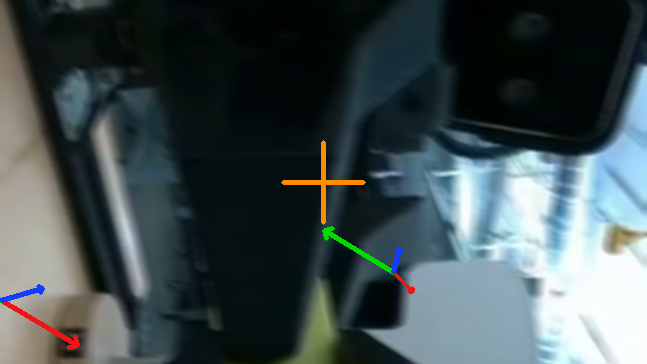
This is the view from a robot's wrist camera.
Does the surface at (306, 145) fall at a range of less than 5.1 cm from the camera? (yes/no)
No
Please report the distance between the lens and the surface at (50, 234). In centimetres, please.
Close to 58.1 cm.
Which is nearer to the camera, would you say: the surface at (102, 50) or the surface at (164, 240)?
The surface at (102, 50) is in front.
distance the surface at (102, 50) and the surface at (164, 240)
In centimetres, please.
About 364.8 cm apart.
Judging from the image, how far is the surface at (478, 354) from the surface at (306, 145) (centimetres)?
Roughly 51.5 cm.
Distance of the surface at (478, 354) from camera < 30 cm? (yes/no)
No
